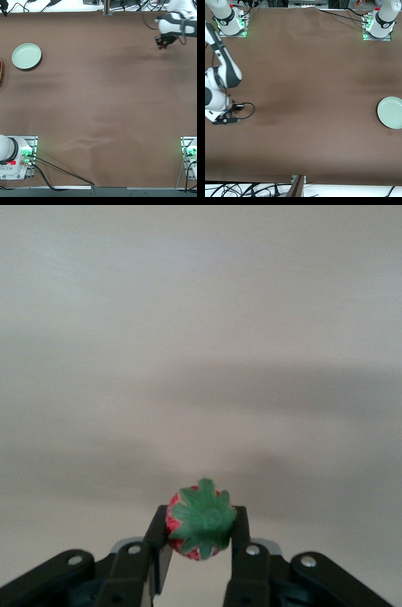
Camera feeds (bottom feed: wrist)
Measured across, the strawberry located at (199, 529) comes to 3.0 centimetres.
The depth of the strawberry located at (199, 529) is 13.3 centimetres.
